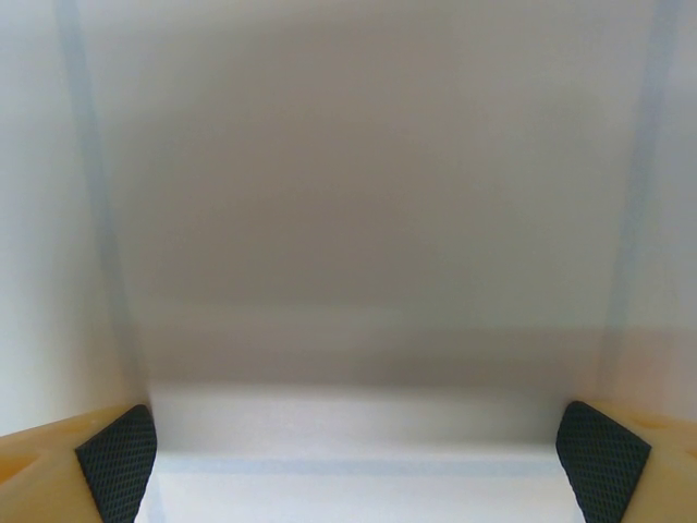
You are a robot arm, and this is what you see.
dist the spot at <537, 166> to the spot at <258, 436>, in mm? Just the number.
79
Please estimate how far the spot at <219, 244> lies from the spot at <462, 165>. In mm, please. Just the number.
47
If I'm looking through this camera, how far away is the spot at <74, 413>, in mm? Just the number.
94
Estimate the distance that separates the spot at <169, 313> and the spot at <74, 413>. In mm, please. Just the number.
34
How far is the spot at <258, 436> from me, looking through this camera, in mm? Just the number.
94
